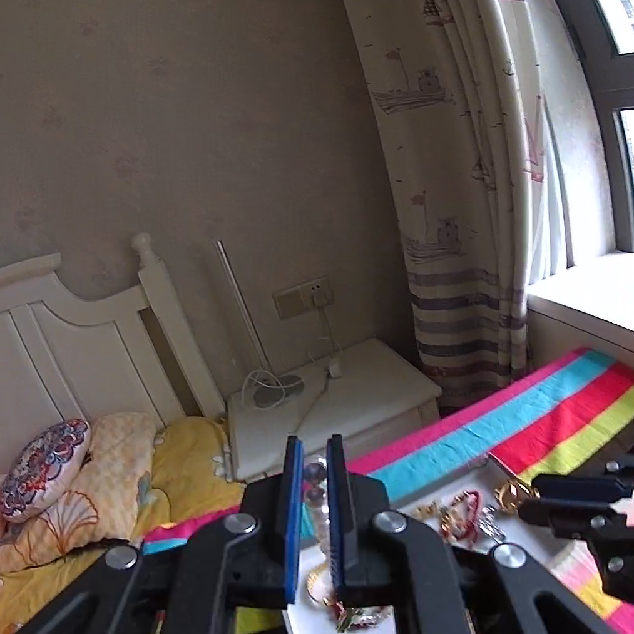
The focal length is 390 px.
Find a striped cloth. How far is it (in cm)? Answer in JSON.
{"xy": [572, 415], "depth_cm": 46.7}
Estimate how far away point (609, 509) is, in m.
0.13
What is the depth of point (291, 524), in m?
0.08
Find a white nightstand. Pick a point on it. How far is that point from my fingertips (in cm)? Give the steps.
Where the fingertips would meet: pixel (314, 454), depth ≈ 13.1 cm
White nightstand: pixel (380, 400), depth ≈ 92.6 cm
Ahead = object depth - fingertip depth = 92.6 - 13.1 = 79.5 cm
Right of the fingertips ≈ 16.1 cm
Down from the fingertips ≈ 7.9 cm
Straight-line distance = √(ahead² + right² + down²) = √(79.5² + 16.1² + 7.9²) = 81.5 cm
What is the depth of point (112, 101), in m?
0.82
